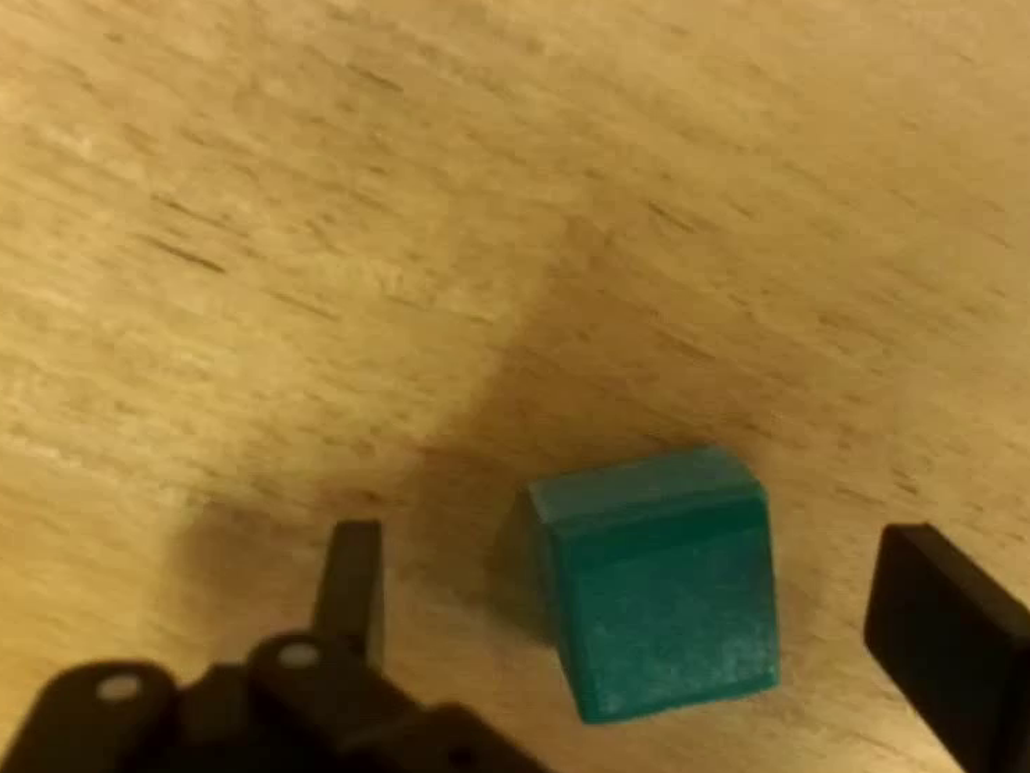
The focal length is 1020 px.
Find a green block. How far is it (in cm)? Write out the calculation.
Location: (671, 602)
Edges: (638, 459), (687, 705)
Size in the image = sqrt((687 - 638)^2 + (705 - 459)^2) = 251 px
Physical size: about 4.0 cm
Distance = focal length * physical size / size in the image = 1020 * 4.0 / 251 = 16.3 cm
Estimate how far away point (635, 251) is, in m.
0.16
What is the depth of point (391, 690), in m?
0.11
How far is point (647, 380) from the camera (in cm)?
16.6
